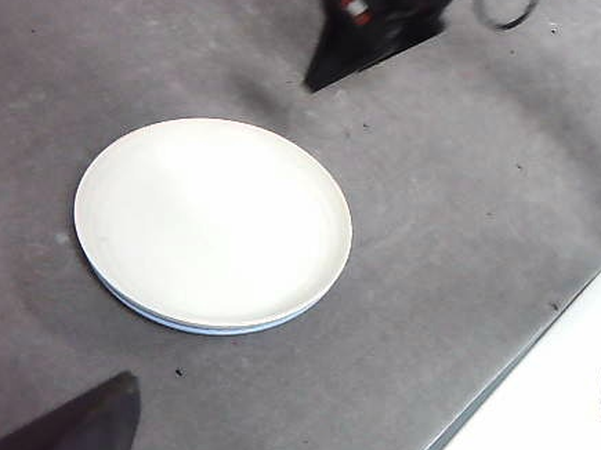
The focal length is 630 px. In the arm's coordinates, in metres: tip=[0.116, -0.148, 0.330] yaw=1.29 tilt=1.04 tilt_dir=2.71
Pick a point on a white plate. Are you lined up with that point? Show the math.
White plate: pixel (214, 227)
Going straight down, the gripper lands: below the image
Gap right in the image ≈ -0.058 m
Gap up in the image ≈ 0.262 m
Image right, in the arm's axes = (cos(yaw), sin(yaw)) = (cos(1.29), sin(1.29)) = (0.277, 0.961)
Image up, in the arm's axes = (-sin(yaw), cos(yaw)) = (-0.961, 0.277)
Move = gap right × image right + gap up × image up = -0.058 × (0.277, 0.961) + 0.262 × (-0.961, 0.277) = (-0.268, 0.017) m
Goal = tip + move = (0.116, -0.148) + (-0.268, 0.017) = (-0.152, -0.131) m
Length of the move = √((-0.268)² + 0.017²) = 0.269 m
Lined up (within 0.02 m)? 0.269 ≥ 0.02, so no
